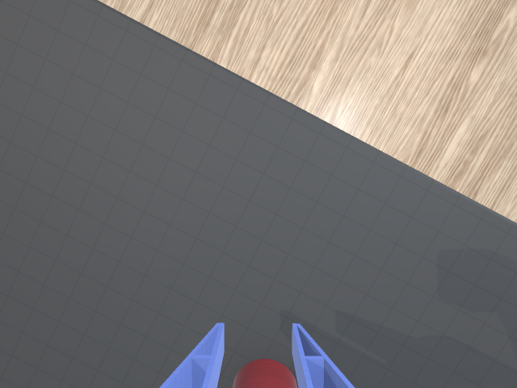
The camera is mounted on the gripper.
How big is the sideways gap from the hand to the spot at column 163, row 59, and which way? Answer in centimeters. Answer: 5.5 centimeters to the left
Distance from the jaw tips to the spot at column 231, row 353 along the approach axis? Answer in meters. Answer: ~0.054 meters
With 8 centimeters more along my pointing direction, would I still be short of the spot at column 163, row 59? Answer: no
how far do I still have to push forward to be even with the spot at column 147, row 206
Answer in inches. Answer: ~2.0 inches
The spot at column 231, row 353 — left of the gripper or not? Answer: yes
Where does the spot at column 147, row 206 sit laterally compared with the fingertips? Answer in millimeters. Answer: 67 millimeters to the left
